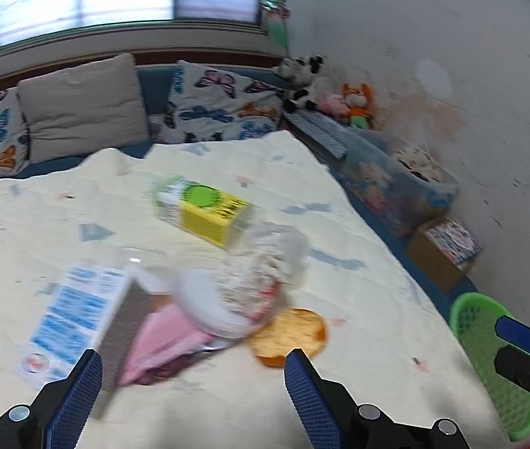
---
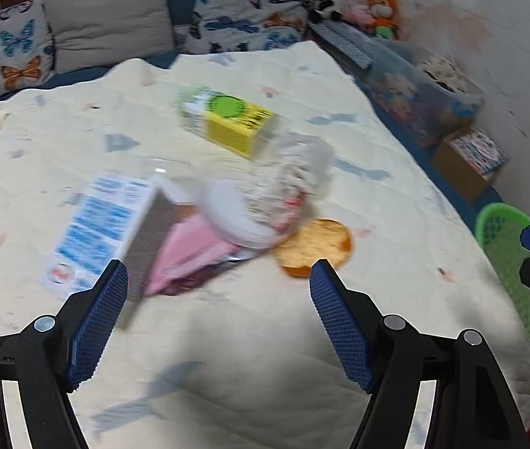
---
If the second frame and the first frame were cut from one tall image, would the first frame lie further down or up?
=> Up
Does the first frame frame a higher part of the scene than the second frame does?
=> Yes
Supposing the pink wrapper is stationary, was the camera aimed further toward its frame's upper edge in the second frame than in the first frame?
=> No
